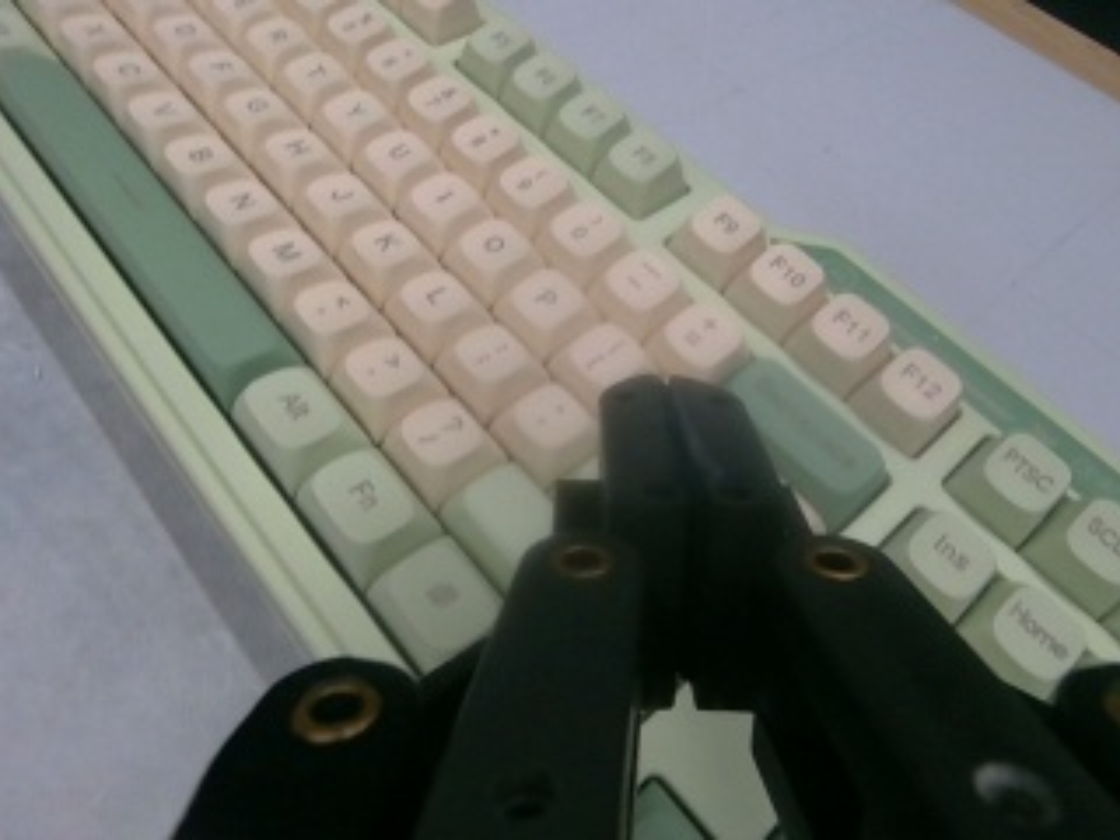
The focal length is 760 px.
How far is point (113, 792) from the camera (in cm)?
12.8
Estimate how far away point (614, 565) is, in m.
0.070
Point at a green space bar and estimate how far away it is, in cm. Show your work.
Pixel: (232, 344)
Edge pixels: (103, 244), (170, 194)
Size in pixels = sqrt((170 - 103)^2 + (244 - 194)^2) = 84 px
Actual size: about 1.8 cm
Distance from the camera = focal length * actual size / size in pixels = 760 * 1.8 / 84 = 16.3 cm
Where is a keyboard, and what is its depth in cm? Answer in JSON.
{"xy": [376, 239], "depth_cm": 16.8}
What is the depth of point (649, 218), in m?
0.188
